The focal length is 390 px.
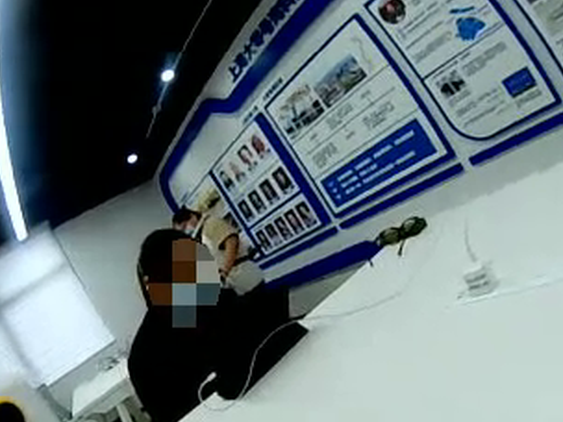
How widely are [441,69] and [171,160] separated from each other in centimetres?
348.8

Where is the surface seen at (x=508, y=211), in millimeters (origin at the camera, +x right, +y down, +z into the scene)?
(483, -14, 734)

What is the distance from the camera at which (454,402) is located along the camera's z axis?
11.78 inches

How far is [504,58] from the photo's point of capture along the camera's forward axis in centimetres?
173.0

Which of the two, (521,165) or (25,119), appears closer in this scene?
(521,165)

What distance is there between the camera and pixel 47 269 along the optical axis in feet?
13.896

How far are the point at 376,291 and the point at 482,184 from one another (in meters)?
1.744

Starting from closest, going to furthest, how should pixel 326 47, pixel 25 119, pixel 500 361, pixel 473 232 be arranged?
1. pixel 500 361
2. pixel 473 232
3. pixel 326 47
4. pixel 25 119

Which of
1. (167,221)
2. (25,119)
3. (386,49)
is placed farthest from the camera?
(167,221)

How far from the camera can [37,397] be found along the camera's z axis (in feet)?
0.509

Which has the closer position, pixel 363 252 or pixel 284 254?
pixel 363 252

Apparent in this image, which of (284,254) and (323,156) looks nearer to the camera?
(323,156)

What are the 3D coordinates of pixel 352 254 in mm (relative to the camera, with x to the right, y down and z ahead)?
(598, 359, 3217)

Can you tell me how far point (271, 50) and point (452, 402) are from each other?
2929 millimetres

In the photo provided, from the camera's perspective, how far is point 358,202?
9.611 feet

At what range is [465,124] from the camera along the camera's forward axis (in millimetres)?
2074

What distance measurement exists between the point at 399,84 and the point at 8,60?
273.9 centimetres

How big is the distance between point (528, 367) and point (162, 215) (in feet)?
17.371

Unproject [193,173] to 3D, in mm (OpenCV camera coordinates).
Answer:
(-1002, -451, 4388)

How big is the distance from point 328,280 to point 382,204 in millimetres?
1106

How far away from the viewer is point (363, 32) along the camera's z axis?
2258mm

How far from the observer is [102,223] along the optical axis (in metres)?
4.814

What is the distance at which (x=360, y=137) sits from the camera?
2661 millimetres
